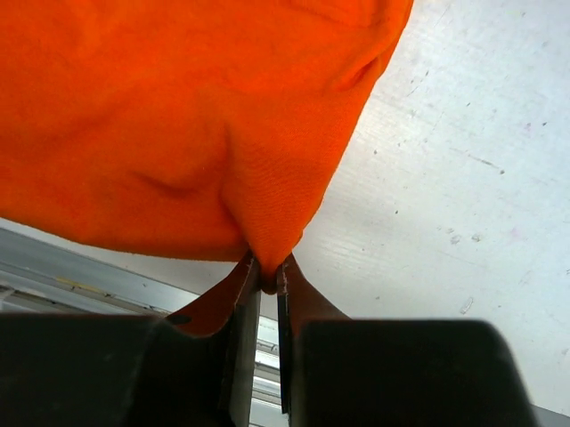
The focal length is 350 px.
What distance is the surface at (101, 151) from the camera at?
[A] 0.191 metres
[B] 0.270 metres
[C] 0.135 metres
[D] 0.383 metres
[A] 0.191 metres

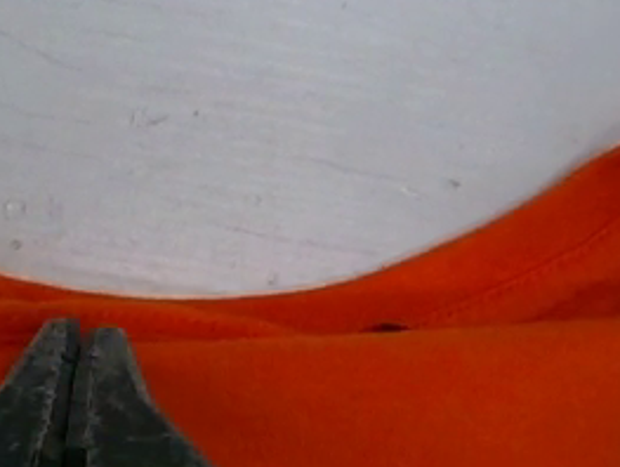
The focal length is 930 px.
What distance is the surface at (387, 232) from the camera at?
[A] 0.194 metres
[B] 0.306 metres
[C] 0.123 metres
[A] 0.194 metres

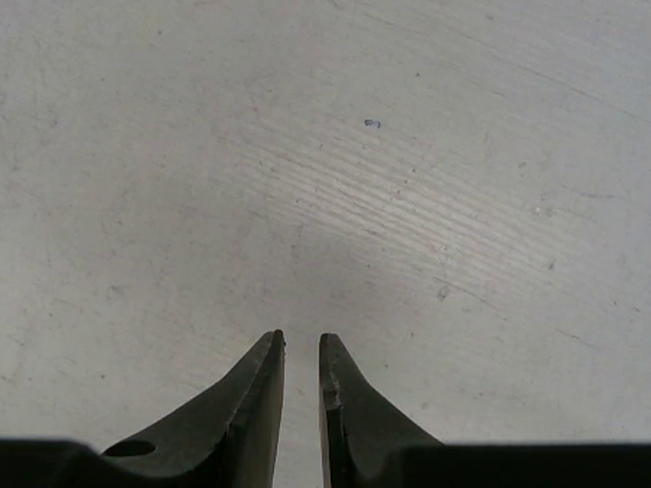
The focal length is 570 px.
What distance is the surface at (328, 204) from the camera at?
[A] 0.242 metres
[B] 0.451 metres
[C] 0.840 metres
[A] 0.242 metres

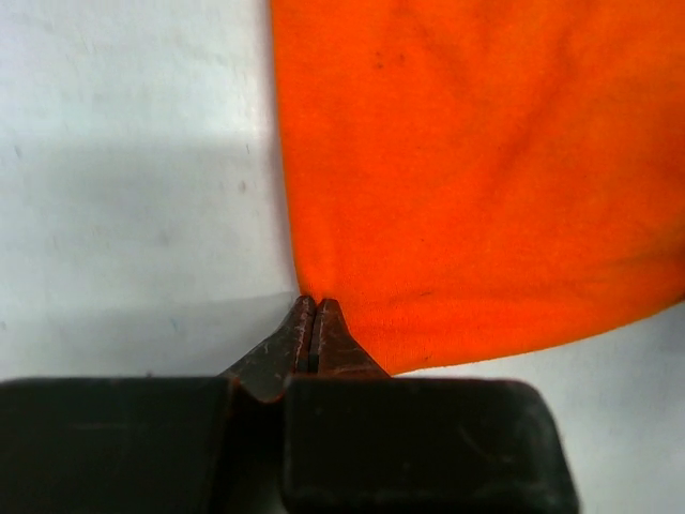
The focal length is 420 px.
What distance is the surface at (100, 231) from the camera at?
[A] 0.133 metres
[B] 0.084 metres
[A] 0.133 metres

